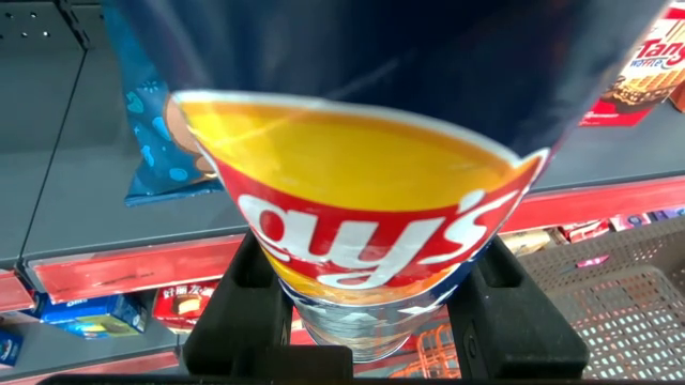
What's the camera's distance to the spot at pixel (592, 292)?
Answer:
Approximately 0.438m
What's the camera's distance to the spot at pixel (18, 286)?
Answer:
Approximately 0.285m
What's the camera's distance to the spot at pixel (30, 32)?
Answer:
Approximately 0.392m
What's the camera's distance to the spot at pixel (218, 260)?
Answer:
Approximately 0.307m
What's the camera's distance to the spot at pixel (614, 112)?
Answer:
Approximately 0.403m
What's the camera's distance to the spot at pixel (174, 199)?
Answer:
Approximately 0.314m
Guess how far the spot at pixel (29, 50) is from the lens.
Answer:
Approximately 0.406m
